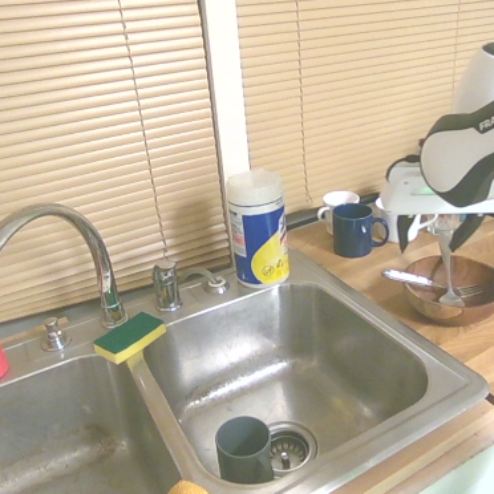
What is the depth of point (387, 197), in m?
0.72
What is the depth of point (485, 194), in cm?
52.3
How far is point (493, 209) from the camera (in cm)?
75.1
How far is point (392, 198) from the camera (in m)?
0.72
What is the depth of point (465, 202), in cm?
54.3
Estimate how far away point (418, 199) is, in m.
0.73
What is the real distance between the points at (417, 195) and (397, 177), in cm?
4.5
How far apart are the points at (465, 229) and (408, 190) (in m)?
0.14
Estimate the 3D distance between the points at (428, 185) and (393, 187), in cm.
4.7
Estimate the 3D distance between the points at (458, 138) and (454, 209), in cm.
24.1
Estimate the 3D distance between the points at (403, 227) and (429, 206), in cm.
5.6
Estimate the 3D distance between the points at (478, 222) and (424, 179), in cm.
14.4
